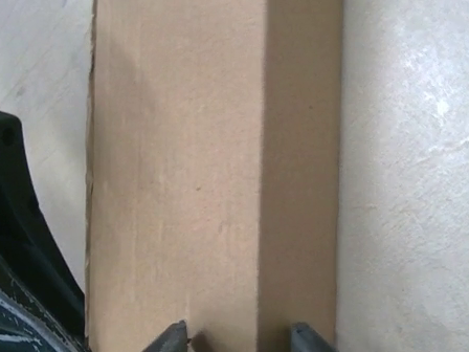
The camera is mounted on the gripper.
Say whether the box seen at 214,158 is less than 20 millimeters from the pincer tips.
no

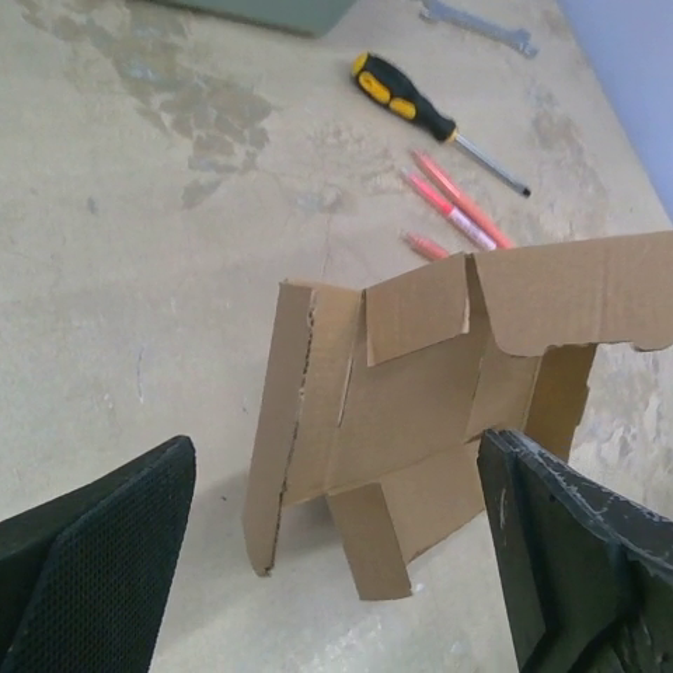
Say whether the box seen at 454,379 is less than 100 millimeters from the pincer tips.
no

